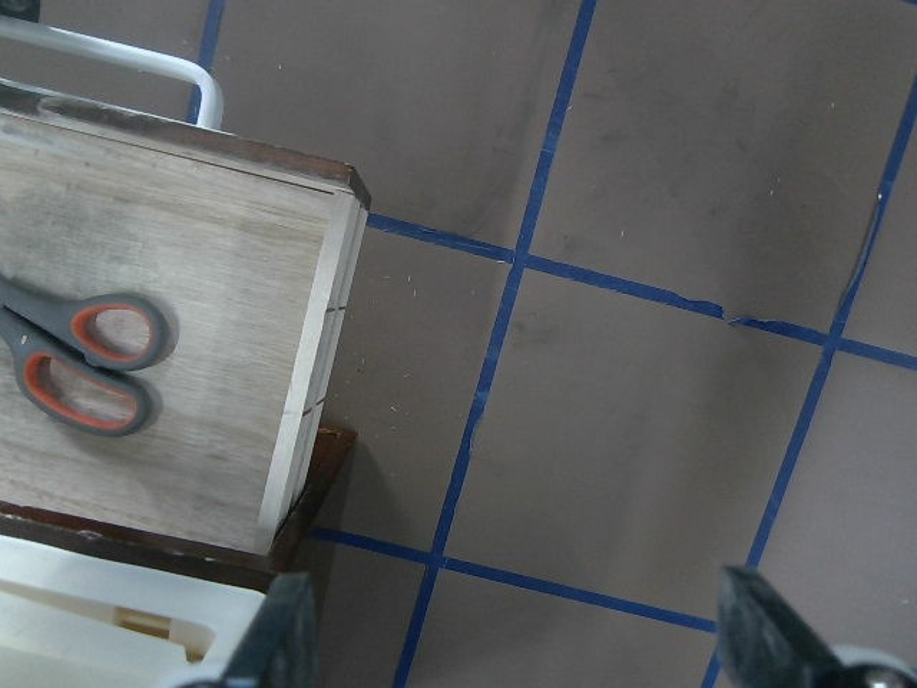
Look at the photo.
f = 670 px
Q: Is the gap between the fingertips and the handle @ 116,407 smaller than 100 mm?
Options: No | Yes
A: No
